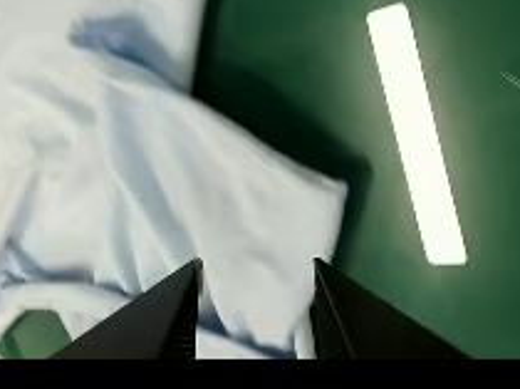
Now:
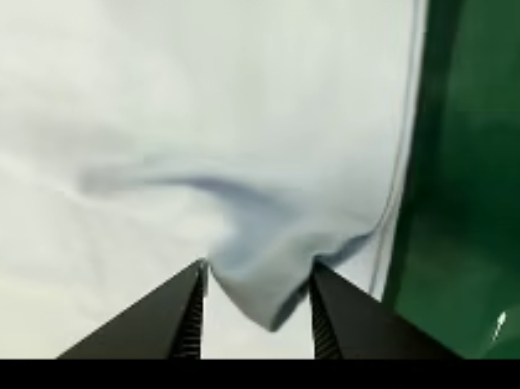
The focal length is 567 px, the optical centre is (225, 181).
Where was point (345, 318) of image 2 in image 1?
on the gripper
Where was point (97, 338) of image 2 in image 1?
on the gripper
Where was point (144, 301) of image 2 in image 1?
on the gripper
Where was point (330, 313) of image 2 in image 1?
on the gripper
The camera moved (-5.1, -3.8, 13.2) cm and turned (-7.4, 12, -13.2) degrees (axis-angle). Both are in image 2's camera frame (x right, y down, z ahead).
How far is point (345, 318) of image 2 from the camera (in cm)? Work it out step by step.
Match in image 1: it moves with the camera, so can't triangulate
Depth by eye ≈ 12.5 cm
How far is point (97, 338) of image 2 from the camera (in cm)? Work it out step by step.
Match in image 1: it moves with the camera, so can't triangulate
Depth by eye ≈ 11.6 cm
